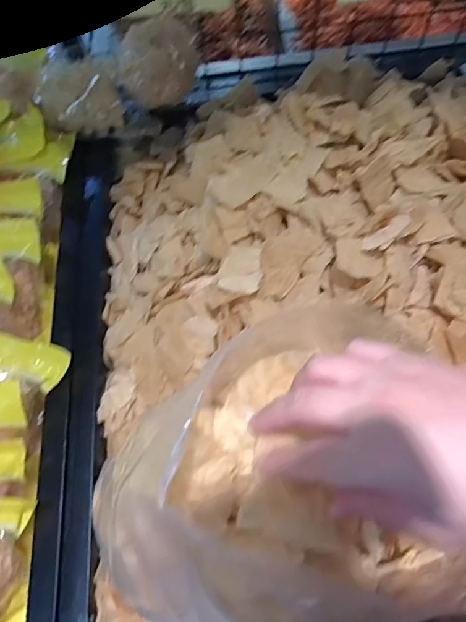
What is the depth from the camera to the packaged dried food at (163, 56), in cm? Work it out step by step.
Edge pixels: (159, 14), (158, 108)
Actual span across the view ~ 14.9 cm
Span in pixels = sqrt((159 - 158)**2 + (108 - 14)**2) = 94 px
Focal length ~ 410 px
Distance from the camera = focal length * actual span / span in pixels = 410 * 14.9 / 94 = 65.0 cm
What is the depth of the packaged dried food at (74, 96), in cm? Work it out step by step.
Edge pixels: (34, 100), (121, 101)
Actual span across the view ~ 13.7 cm
Span in pixels = sqrt((121 - 34)**2 + (101 - 100)**2) = 87 px
Distance from the camera = focal length * actual span / span in pixels = 410 * 13.7 / 87 = 64.6 cm
